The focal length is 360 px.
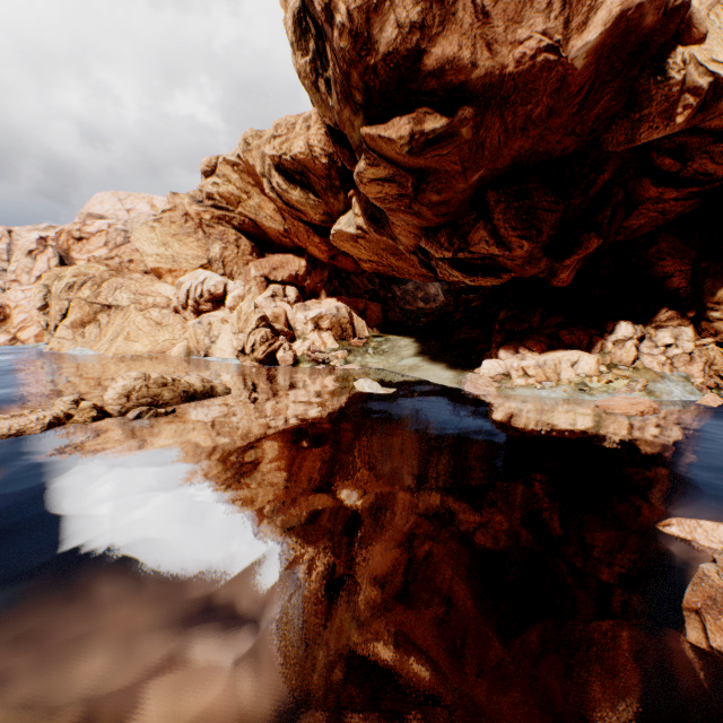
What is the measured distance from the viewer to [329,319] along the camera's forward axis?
5300 cm

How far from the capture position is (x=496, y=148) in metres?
24.7

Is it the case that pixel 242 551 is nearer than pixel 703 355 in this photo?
Yes

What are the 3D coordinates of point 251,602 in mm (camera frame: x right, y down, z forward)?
(-2692, 5895, 8836)

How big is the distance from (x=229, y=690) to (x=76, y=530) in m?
8.24

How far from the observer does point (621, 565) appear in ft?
33.9

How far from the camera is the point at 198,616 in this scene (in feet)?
27.6

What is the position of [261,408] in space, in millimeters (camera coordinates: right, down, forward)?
(-7312, 3429, 26438)

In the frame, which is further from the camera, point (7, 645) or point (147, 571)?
point (147, 571)

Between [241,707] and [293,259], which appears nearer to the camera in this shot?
[241,707]

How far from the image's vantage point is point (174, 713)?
20.9 ft

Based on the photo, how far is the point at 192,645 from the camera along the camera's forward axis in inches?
302

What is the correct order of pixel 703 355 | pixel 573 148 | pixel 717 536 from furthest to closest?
pixel 703 355
pixel 573 148
pixel 717 536

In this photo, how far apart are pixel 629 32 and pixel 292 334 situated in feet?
142

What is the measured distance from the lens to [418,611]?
341 inches

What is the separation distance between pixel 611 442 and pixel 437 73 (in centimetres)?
2347

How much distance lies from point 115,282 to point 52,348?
14.9 meters

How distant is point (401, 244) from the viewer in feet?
131

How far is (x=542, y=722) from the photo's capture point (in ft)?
20.7

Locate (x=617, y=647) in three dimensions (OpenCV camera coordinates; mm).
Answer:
(5486, 6139, 7750)

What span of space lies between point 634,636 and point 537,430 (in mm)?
15129

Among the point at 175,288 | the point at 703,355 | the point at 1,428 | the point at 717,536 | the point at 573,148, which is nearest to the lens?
the point at 717,536

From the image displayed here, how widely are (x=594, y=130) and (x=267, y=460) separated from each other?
3089cm
